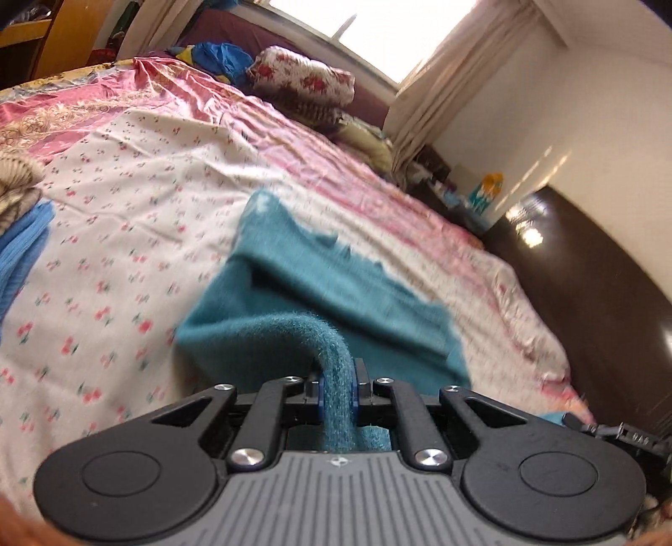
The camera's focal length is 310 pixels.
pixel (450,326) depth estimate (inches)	21.5
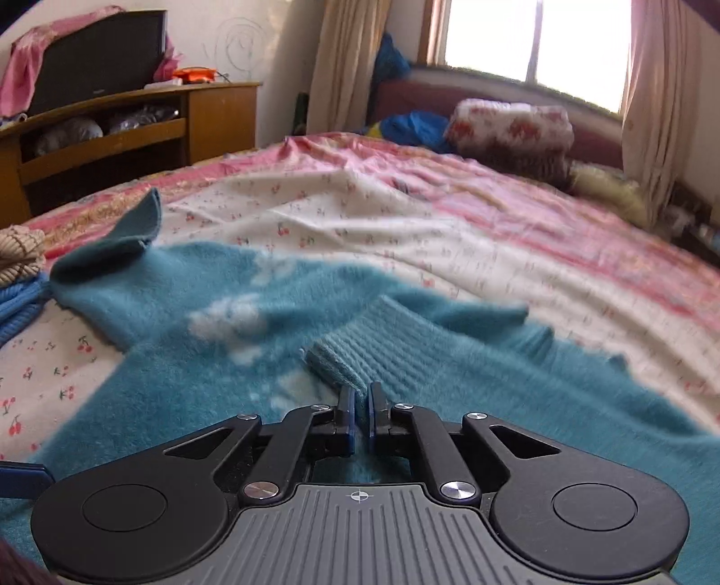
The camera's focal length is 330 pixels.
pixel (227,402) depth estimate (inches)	6.0
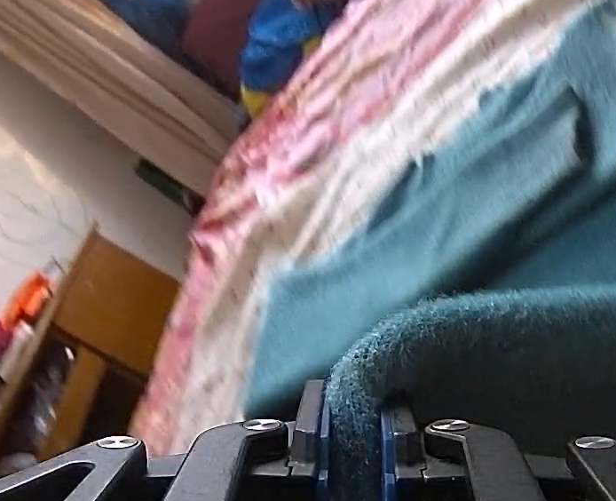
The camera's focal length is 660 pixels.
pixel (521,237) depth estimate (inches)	14.6
